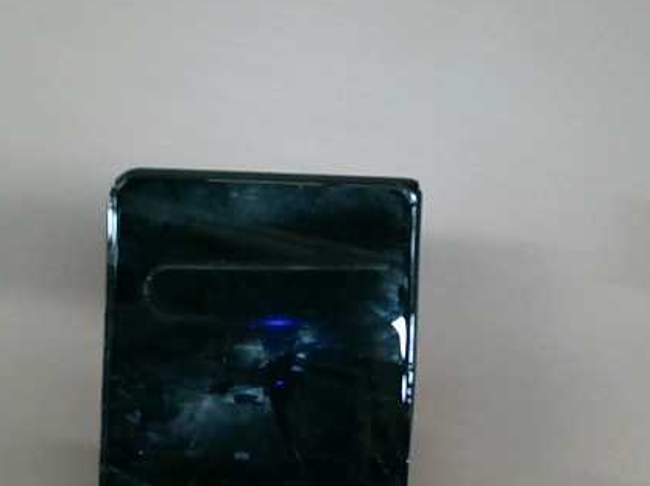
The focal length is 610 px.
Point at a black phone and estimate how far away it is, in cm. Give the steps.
Pixel: (261, 327)
Endpoints: (103, 414), (410, 423)
Size in pixels = √((410 - 103)² + (423 - 414)²) = 307 px
Actual size ≈ 6.7 cm
Distance = focal length · actual size / size in pixels = 610 · 6.7 / 307 = 13.3 cm
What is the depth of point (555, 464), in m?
0.213
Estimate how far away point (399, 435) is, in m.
0.130
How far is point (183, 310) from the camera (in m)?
0.129
